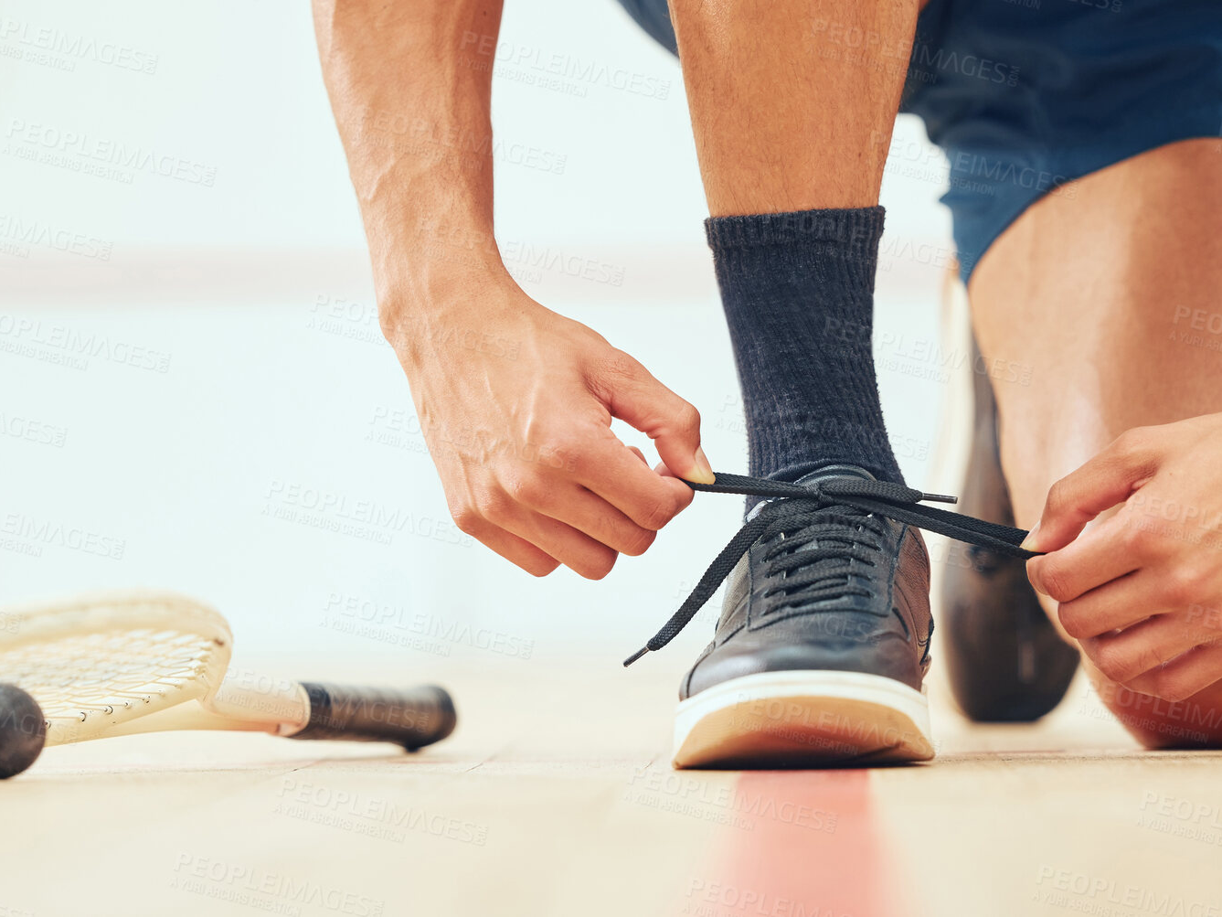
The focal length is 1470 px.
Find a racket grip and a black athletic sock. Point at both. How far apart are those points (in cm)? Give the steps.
Racket grip: pixel (378, 714), depth ≈ 84.3 cm
Black athletic sock: pixel (804, 335), depth ≈ 69.5 cm
Gap in the image plane ≈ 29.6 cm
Depth gap = 84.3 - 69.5 = 14.8 cm
Total distance = √(gap in the image plane² + depth gap²) = √(29.6² + 14.8²) = 33.1 cm
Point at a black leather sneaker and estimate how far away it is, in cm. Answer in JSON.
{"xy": [817, 624], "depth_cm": 62.2}
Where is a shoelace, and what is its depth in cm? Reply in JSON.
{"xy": [846, 538], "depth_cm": 66.0}
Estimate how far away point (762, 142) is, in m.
0.68
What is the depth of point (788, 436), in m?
0.70
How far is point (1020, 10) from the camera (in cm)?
94.8
